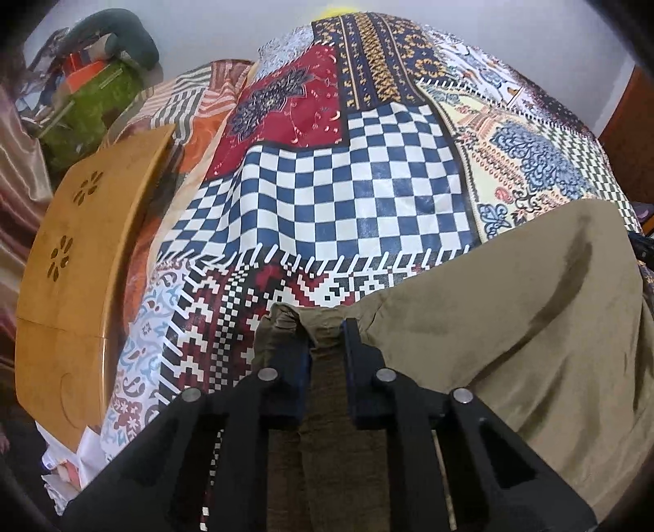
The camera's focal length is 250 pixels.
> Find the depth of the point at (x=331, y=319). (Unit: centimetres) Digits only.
13.2
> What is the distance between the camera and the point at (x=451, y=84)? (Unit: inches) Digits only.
8.9
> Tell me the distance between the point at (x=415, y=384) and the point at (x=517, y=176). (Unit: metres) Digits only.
0.196
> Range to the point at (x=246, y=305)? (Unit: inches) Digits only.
5.2
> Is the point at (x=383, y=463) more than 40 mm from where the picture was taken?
Yes.
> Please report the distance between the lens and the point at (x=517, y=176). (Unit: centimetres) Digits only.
16.0
